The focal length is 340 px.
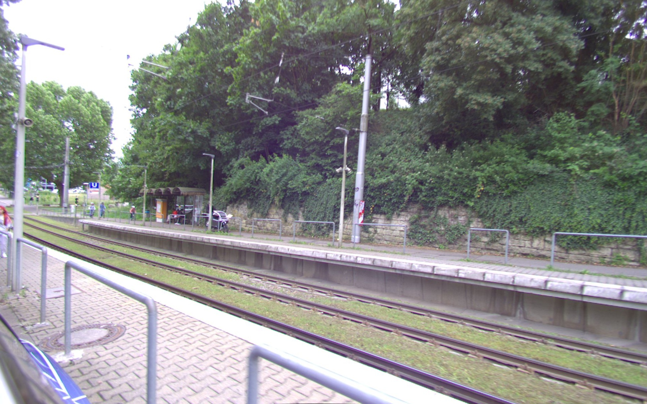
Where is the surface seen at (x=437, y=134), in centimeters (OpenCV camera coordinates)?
(490, -266, 1381)

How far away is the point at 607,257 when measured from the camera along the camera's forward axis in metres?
9.10

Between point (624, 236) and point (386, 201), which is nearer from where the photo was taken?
point (624, 236)

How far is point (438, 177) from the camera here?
484 inches

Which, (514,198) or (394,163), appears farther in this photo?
(394,163)

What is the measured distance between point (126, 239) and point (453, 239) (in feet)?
73.9

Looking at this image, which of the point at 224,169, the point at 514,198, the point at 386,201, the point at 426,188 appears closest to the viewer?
the point at 514,198

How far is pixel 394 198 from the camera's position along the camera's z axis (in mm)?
13355

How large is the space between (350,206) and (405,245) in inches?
119

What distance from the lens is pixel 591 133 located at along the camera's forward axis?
980 centimetres

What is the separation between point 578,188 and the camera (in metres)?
9.55

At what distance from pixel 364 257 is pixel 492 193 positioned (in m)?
4.74

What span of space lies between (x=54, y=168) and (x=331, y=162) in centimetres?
4938

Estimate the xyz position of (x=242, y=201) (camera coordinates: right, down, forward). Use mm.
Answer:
(-4594, 28, 20347)

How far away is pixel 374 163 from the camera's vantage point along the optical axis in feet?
47.0

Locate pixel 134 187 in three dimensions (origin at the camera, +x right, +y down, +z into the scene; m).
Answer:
(-17.98, -1.33, 32.90)

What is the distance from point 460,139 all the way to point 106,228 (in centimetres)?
2501

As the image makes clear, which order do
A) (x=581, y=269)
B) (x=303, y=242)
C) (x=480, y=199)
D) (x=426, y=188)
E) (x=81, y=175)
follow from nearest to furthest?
(x=581, y=269) < (x=480, y=199) < (x=426, y=188) < (x=303, y=242) < (x=81, y=175)

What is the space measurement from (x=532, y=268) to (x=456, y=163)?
4.66 metres

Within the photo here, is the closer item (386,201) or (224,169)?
(386,201)

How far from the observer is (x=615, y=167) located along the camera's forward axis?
914 centimetres

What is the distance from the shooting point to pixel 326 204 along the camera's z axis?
15.8m

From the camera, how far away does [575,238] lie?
31.2 ft
